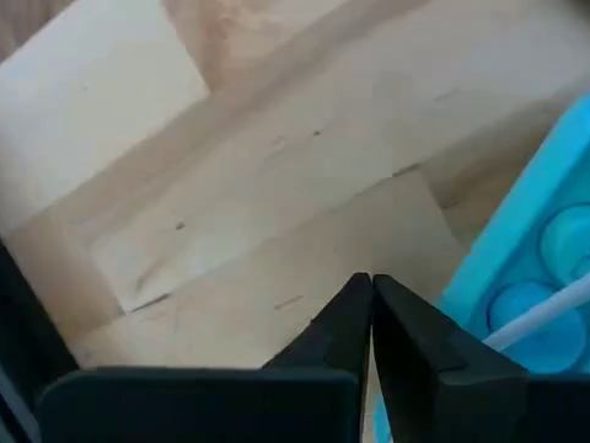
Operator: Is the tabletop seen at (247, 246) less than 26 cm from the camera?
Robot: yes
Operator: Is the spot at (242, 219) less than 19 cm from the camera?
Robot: yes
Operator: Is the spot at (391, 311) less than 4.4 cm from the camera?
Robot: no
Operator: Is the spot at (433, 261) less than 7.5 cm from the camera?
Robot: no
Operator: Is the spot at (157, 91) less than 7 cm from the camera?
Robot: no
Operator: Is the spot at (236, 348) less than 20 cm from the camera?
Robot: yes
